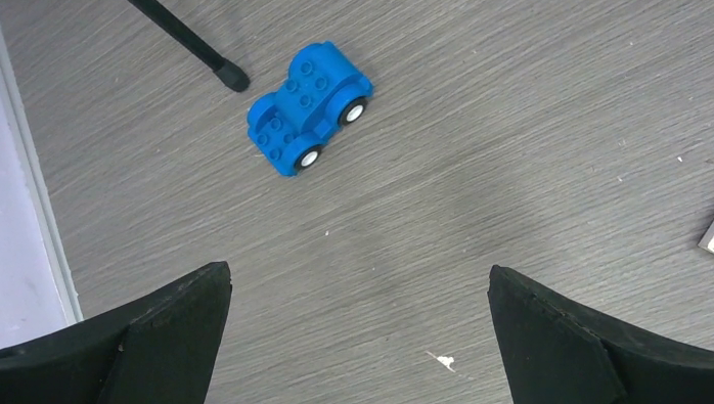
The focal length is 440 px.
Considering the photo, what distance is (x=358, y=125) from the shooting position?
0.335 m

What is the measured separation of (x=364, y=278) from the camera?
12.94 inches

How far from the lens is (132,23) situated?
1.354 feet

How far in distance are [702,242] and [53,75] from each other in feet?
1.842

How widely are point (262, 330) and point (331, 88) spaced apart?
19.8cm

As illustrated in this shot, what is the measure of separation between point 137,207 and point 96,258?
0.227 ft

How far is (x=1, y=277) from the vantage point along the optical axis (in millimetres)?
438

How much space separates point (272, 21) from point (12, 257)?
14.16 inches

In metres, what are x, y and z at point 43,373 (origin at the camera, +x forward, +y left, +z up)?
(0.062, 0.044, -0.024)

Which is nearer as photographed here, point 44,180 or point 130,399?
point 130,399

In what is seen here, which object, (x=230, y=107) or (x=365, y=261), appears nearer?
(x=365, y=261)

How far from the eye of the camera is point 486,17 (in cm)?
30.6

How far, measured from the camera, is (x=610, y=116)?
27.8cm

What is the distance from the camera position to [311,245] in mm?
344

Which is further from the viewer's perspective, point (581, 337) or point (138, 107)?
point (138, 107)

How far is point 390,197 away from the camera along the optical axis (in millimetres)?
324

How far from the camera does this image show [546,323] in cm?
9.8

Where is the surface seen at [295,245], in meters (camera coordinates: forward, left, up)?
(0.349, 0.049, -0.035)

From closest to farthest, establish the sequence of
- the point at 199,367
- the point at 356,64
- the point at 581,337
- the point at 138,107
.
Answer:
the point at 581,337 < the point at 199,367 < the point at 356,64 < the point at 138,107

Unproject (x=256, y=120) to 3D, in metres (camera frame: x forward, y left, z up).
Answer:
(0.333, 0.075, 0.061)

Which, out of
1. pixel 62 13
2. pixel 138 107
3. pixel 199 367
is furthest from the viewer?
pixel 62 13

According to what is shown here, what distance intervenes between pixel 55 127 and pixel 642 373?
1.703 feet

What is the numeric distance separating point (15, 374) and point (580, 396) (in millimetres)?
93
